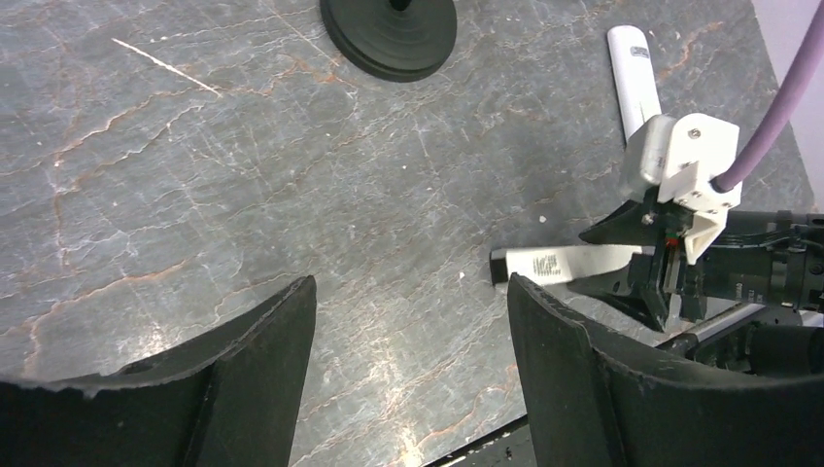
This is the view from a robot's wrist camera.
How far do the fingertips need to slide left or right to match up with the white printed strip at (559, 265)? 11.8 cm right.
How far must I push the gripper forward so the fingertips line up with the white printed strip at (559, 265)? Approx. 11.9 cm.
